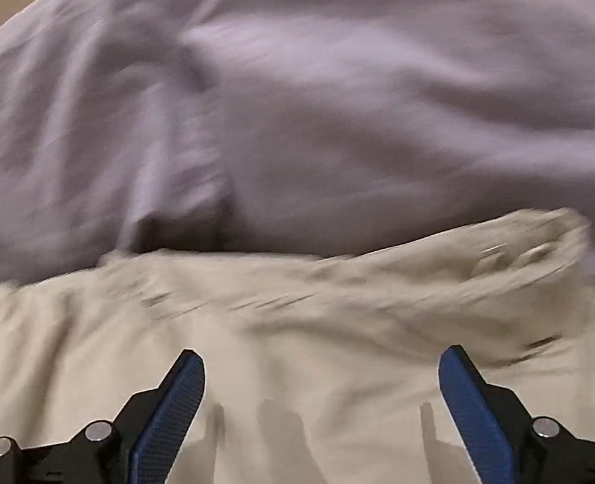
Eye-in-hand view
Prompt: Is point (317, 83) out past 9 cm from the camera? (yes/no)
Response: yes

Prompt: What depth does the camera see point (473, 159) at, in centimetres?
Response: Point (473, 159) is at a depth of 19.5 cm.

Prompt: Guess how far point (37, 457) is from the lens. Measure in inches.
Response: From where the picture was taken, point (37, 457) is about 2.5 in away.

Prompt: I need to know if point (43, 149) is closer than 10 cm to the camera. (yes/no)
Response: no

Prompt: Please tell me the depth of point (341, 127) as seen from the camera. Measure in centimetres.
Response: The depth of point (341, 127) is 20.9 cm.

